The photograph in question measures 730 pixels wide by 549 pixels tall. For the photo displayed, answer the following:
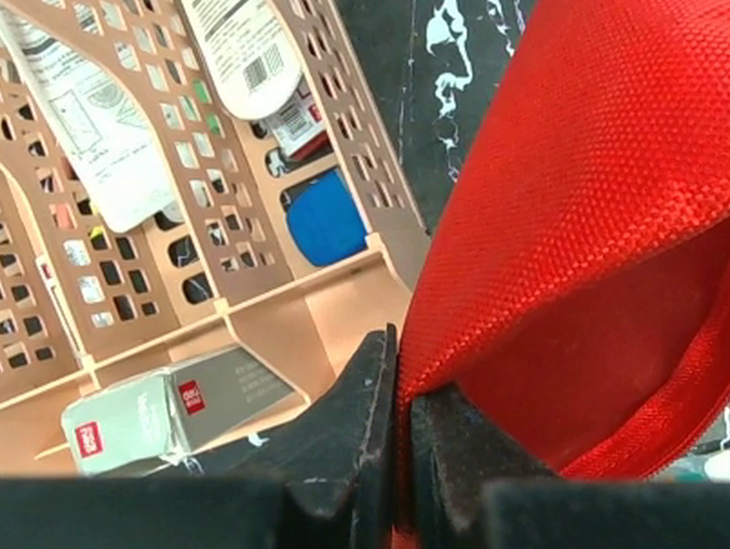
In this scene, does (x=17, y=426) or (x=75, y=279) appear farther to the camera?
(x=17, y=426)

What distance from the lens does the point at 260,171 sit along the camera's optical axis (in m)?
0.41

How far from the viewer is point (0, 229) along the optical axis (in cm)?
47.0

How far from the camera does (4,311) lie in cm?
43.2

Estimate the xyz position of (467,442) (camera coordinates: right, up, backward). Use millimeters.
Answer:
(13, -21, -88)

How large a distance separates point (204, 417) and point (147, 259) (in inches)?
6.43

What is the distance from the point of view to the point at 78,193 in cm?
40.3

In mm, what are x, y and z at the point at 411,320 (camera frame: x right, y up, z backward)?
(8, -8, -120)

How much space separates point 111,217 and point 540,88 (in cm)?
34.0

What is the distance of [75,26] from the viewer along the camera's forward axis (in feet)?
1.01

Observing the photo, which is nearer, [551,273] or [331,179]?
[551,273]

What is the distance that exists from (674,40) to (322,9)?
31.1 centimetres

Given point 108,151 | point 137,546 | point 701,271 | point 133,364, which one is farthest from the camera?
point 108,151

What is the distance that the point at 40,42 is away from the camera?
1.317 feet

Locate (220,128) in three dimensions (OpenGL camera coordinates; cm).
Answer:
(-8.0, 8.2, -40.1)

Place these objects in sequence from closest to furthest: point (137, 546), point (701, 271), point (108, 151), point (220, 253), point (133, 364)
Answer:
point (137, 546), point (701, 271), point (220, 253), point (133, 364), point (108, 151)

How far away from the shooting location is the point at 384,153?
0.38 metres

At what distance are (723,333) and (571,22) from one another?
0.07 metres

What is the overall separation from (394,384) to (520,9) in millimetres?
299

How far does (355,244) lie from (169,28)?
154 mm

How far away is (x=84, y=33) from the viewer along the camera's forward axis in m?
0.31

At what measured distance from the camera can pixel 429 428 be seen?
0.09 metres

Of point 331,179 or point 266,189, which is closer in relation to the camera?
point 331,179
